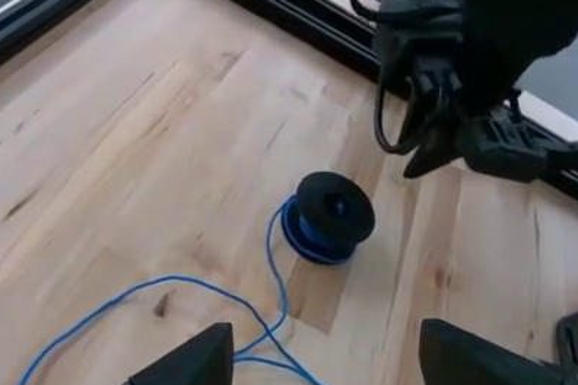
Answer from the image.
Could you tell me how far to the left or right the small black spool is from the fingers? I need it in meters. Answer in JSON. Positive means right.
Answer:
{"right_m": 0.027}
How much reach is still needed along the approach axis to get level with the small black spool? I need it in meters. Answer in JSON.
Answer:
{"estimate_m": 0.249}
